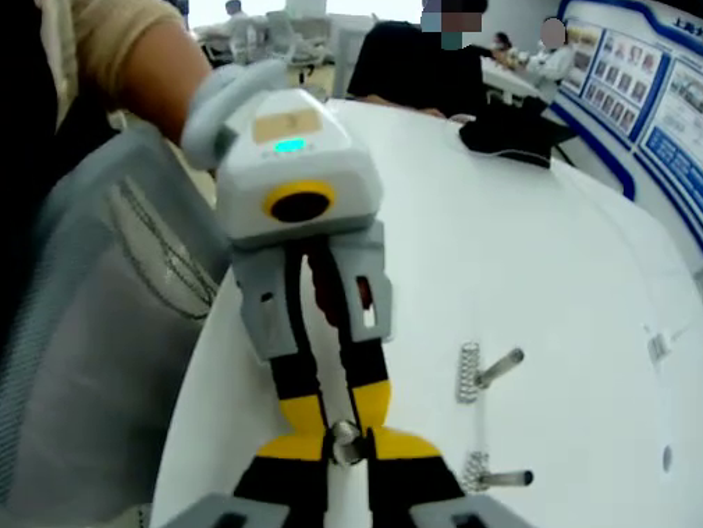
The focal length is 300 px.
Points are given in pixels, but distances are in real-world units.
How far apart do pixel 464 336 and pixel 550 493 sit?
178 mm

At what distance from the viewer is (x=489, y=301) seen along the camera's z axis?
0.901 ft

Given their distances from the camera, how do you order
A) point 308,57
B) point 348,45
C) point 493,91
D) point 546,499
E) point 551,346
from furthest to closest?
1. point 308,57
2. point 493,91
3. point 348,45
4. point 551,346
5. point 546,499

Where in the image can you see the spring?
(347,440)

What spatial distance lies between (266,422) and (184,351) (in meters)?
0.143

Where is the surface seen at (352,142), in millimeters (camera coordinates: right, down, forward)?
(1, -43, 98)

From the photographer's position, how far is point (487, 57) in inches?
85.39

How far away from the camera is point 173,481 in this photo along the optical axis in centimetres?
14.1

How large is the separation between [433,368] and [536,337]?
0.127 meters

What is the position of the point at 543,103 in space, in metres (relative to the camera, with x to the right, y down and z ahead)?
(1.522, -1.325, 1.717)

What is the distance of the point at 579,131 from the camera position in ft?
7.359

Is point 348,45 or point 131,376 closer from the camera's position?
point 131,376

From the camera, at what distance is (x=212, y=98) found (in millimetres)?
96

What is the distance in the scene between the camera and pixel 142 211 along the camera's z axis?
0.210 m

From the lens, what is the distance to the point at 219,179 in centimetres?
9.8

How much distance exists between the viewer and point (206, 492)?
142mm

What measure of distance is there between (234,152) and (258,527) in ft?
0.363

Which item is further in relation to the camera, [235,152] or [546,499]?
[546,499]
